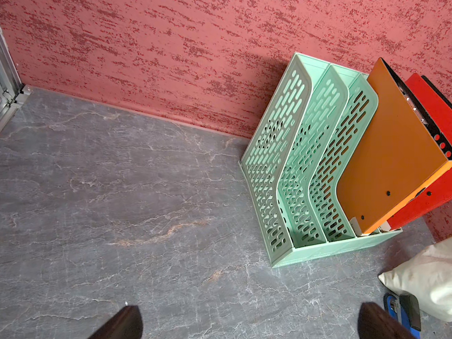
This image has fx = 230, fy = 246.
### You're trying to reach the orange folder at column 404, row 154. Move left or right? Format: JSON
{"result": "right"}

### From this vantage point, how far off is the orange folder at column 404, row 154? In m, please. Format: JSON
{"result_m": 0.362}

